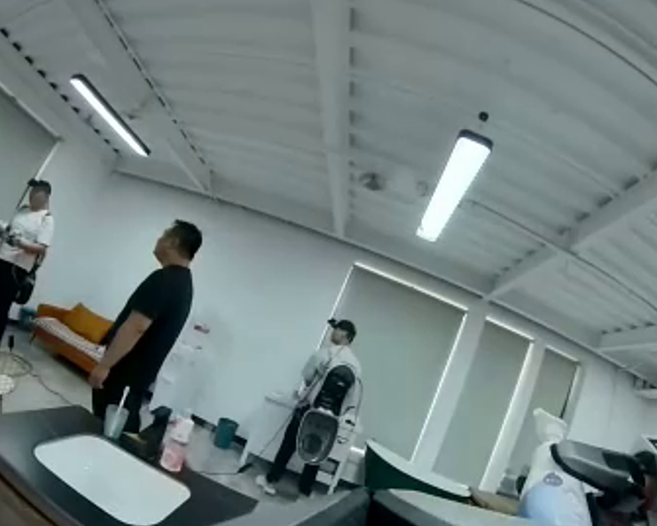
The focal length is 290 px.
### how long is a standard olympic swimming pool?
50 metres

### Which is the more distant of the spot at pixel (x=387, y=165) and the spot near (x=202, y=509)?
That would be the spot at pixel (x=387, y=165).

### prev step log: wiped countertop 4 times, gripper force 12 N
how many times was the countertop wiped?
4 times

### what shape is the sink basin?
It's a rectangle with rounded corners.

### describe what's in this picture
A tilted view of a white room with a sink in a dark countertop up front, three people standing further back, an orange sofa on the left and covered windows along the wall.

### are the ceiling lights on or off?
The ceiling lights are on.

